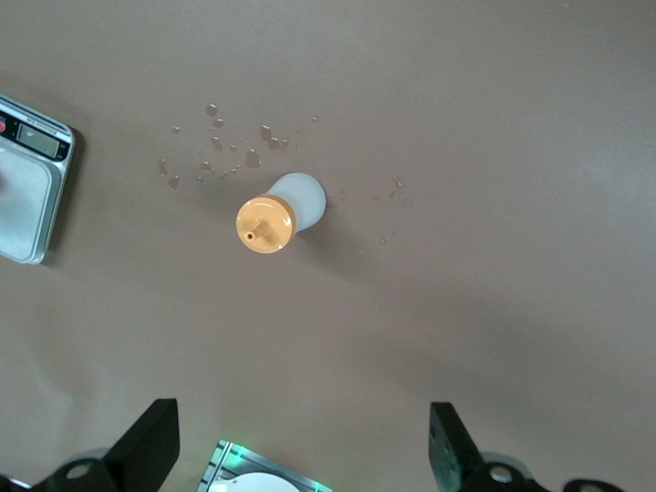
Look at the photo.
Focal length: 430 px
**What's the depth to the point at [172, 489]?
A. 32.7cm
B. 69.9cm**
B.

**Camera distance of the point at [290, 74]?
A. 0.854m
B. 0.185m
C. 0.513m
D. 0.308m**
C.

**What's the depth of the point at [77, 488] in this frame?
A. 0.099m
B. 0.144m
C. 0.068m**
A.

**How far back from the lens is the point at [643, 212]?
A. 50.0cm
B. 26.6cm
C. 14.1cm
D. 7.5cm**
A.

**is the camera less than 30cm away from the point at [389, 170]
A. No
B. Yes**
A.

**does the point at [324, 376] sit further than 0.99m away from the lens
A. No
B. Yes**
A.

